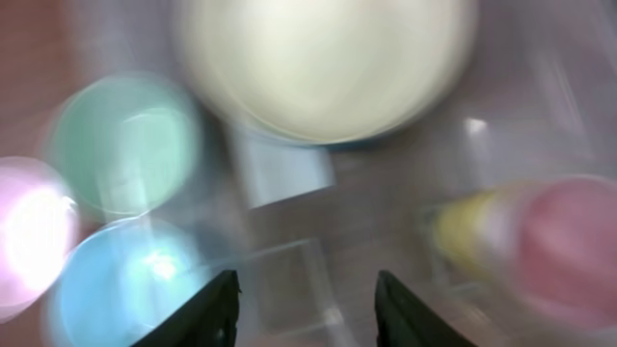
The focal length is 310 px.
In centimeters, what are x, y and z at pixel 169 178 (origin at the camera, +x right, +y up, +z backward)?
(-13.1, -0.4, -29.3)

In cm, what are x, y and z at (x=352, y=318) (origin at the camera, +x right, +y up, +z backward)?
(3.8, -12.6, -27.2)

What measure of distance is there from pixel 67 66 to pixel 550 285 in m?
0.430

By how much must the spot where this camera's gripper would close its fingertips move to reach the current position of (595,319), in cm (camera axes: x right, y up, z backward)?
(13.4, -3.4, -4.9)

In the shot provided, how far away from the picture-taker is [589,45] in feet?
0.972

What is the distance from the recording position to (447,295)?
0.271 metres

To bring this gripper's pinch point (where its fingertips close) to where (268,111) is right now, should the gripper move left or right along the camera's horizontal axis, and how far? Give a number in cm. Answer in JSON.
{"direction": "left", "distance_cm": 3.3}

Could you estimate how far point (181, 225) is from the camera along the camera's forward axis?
0.944 ft

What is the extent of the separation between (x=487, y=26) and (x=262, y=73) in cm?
22.4

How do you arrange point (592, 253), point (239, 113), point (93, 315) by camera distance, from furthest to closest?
point (93, 315) → point (239, 113) → point (592, 253)

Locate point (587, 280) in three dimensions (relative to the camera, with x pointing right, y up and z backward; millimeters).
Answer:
(135, -51, -150)

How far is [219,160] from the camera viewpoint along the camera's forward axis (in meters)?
0.293

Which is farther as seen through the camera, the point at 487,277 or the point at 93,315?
the point at 93,315

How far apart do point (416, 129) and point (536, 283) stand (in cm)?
16.8

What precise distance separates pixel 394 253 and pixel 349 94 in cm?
14.4

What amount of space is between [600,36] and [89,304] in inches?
20.78

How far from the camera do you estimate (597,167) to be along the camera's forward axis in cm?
28.1

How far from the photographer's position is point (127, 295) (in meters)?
0.280

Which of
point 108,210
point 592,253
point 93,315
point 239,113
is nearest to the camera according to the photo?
point 592,253

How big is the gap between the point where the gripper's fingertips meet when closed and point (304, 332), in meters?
0.205

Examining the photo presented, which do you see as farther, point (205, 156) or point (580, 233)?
point (205, 156)

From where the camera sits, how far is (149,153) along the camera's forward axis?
0.974 feet

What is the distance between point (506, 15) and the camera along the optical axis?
30.3cm

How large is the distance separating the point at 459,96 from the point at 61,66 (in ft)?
1.294

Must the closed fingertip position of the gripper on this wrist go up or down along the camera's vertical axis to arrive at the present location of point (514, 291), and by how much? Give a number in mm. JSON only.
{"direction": "down", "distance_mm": 25}

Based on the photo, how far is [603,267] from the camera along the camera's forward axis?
0.150 meters

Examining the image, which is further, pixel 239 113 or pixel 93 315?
pixel 93 315
